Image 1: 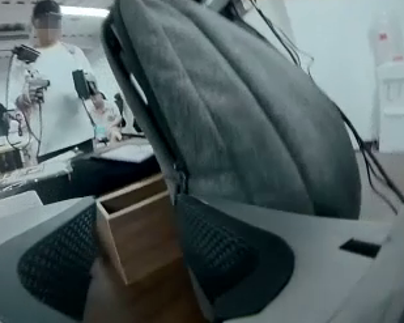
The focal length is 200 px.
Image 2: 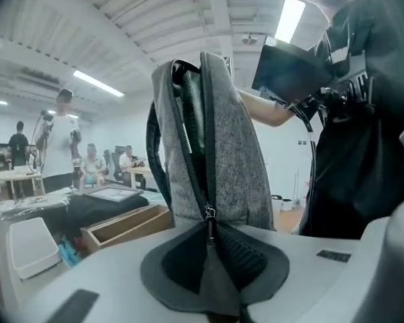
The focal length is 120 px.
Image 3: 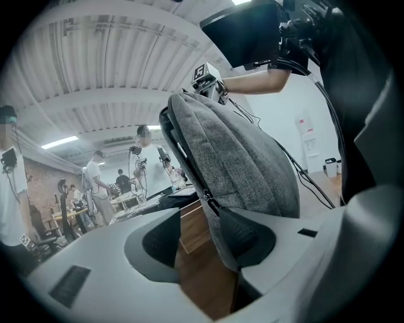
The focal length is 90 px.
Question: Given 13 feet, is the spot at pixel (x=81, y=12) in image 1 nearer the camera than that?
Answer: Yes.

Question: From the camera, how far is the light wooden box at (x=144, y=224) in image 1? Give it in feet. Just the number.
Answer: 0.9

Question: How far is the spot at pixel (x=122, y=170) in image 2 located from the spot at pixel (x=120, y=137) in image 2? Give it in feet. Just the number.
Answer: 4.0

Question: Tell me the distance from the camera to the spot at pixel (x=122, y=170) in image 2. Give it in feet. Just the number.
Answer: 7.7

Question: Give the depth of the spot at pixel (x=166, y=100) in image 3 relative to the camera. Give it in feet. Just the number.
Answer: 6.4

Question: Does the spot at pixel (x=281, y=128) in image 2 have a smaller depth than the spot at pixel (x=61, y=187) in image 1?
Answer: No.

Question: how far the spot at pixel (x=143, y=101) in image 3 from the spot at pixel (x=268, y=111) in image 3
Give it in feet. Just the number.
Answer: 8.5

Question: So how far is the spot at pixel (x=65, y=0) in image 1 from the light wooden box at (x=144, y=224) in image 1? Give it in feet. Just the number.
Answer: 11.3

